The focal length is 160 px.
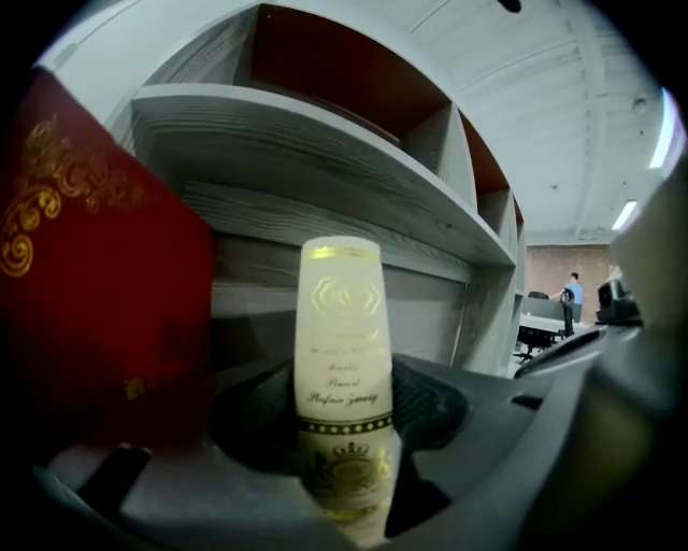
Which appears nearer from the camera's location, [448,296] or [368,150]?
[368,150]

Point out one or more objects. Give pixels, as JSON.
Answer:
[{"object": "person", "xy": [574, 285]}]

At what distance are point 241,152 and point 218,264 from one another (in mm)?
116

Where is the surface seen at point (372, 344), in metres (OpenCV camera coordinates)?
(0.014, 0.033, 0.074)

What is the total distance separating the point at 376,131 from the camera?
0.238 meters

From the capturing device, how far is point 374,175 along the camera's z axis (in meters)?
0.112

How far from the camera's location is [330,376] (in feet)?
0.216

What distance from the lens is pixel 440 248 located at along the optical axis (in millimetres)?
281

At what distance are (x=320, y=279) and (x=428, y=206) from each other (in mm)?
133

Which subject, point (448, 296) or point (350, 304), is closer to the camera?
point (350, 304)

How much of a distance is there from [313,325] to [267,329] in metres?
0.135

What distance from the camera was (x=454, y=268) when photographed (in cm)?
32.4

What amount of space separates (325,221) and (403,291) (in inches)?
7.30

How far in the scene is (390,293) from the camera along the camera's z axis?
26.8cm

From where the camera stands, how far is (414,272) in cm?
29.0

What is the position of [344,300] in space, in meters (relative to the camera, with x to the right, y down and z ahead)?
(0.000, 0.012, 0.078)

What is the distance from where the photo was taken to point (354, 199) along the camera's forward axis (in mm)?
156

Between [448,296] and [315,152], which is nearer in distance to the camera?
[315,152]
